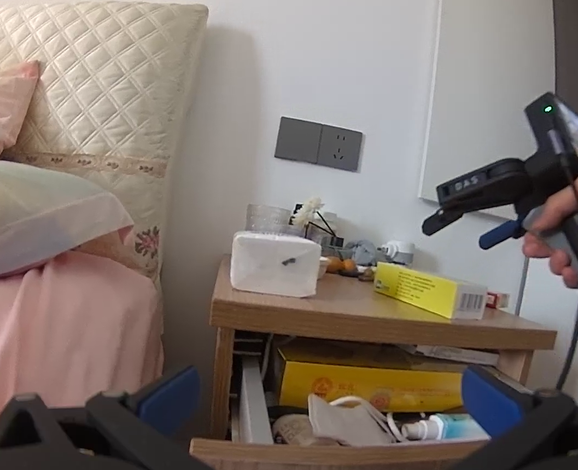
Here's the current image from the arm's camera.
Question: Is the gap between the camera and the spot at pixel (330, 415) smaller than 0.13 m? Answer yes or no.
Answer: no

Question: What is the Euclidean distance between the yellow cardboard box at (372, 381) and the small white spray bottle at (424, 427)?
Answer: 0.077 m

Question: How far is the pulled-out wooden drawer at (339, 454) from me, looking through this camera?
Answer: 0.169 m

